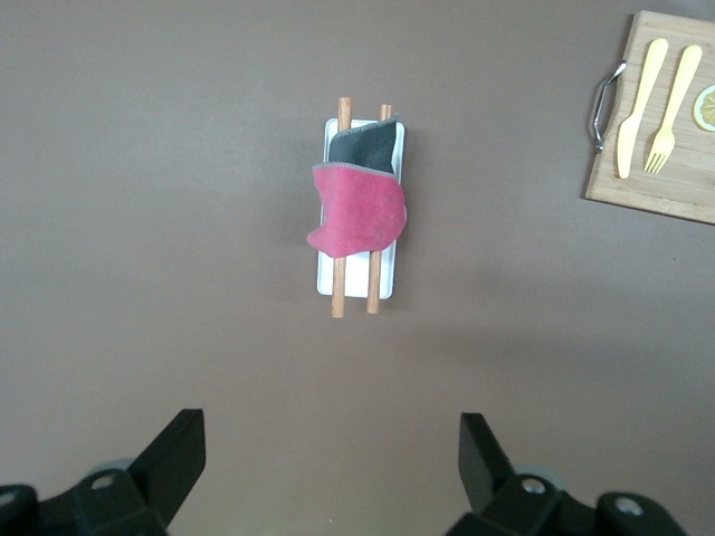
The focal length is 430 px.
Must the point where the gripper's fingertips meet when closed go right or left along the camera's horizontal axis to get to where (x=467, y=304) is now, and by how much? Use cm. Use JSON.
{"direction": "right", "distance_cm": 16.2}

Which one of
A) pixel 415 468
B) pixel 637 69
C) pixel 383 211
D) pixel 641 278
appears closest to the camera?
pixel 383 211

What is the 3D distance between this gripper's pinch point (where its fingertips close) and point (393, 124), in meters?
0.401

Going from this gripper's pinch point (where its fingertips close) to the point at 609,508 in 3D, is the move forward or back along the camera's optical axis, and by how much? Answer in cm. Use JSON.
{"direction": "back", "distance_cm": 6.9}

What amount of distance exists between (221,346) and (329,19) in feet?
1.578

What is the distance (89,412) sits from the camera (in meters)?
0.662

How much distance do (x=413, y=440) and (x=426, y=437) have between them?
1.9cm

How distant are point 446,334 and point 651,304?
293mm

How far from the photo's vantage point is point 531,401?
2.082ft

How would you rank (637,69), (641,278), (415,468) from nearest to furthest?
(637,69) < (641,278) < (415,468)

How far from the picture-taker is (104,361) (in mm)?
650

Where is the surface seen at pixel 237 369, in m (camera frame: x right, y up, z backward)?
(-0.184, -0.144, -0.645)

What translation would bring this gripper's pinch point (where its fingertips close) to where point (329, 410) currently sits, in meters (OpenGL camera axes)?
(-0.038, -0.144, -0.484)

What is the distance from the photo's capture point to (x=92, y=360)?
0.650 m

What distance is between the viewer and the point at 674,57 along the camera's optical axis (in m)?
0.548

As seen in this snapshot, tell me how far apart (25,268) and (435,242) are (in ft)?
1.975

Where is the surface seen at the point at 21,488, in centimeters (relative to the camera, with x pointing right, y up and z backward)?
(-8.2, -5.2, -10.4)

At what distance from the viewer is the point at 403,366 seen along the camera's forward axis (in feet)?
2.083

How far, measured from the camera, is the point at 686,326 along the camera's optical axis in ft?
2.004

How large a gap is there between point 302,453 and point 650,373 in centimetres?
52.8

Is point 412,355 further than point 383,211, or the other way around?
point 412,355

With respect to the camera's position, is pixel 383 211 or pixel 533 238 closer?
pixel 383 211

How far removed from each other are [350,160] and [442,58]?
0.749ft

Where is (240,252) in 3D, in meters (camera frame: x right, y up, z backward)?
(-0.172, 0.029, -0.621)

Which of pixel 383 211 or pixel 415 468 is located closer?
pixel 383 211

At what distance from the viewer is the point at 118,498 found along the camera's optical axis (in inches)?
3.94

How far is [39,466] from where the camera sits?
0.678 metres
